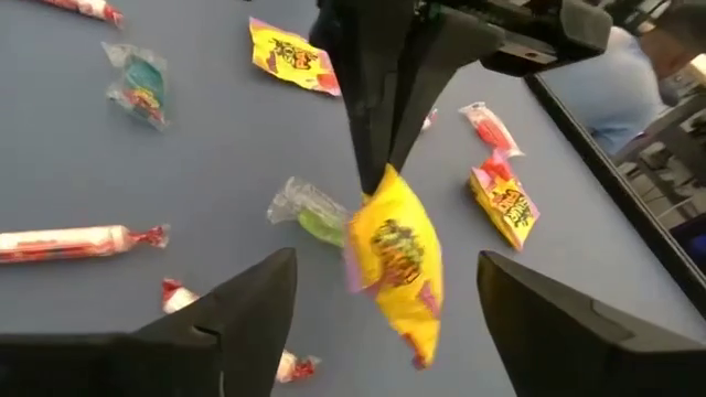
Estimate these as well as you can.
How far does the camera sit from pixel column 391, row 125? Answer in a sentence.
The range from the camera to pixel column 391, row 125 is 149 millimeters.
Tell me the distance from the viewpoint to pixel column 522, row 121. Answer in a sentence.
The distance from the camera to pixel column 522, row 121 is 437 millimeters.
distance pixel column 87, row 179 and pixel column 258, row 149
Reply in plain English.
Straight-line distance, pixel column 87, row 179 to pixel column 258, row 149: 94 millimeters.
